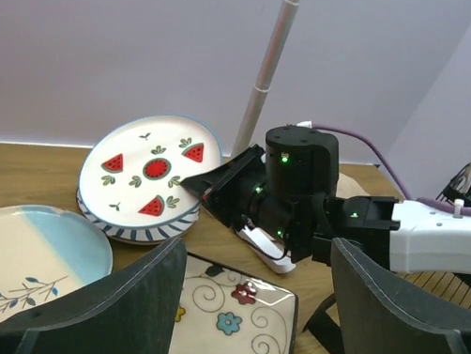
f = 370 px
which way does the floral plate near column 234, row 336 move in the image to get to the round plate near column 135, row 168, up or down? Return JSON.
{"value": "up"}
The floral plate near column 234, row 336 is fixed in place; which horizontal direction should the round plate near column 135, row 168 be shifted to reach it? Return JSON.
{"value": "right"}
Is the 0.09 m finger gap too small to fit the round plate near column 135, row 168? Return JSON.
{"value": true}
